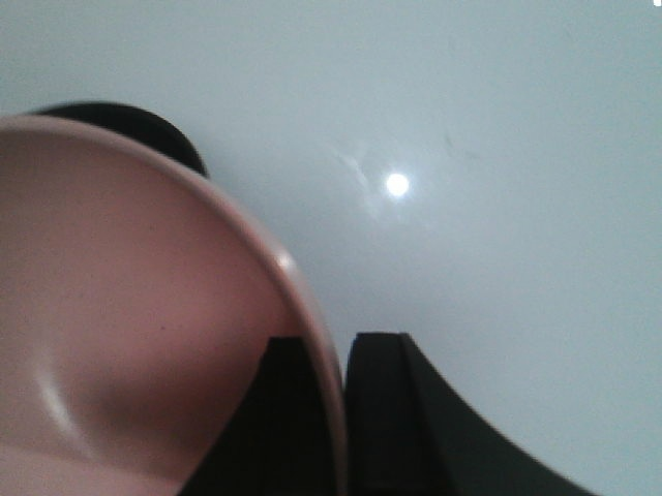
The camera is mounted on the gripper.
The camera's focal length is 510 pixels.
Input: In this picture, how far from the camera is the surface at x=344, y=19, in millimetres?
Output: around 421 millimetres
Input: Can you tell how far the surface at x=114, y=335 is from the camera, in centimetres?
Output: around 15.5 centimetres
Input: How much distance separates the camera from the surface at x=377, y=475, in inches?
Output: around 3.1 inches
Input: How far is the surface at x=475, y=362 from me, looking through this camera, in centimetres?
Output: around 29.5 centimetres
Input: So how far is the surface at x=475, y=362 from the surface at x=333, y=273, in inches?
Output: around 3.9 inches
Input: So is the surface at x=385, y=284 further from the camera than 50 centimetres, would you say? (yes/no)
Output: no
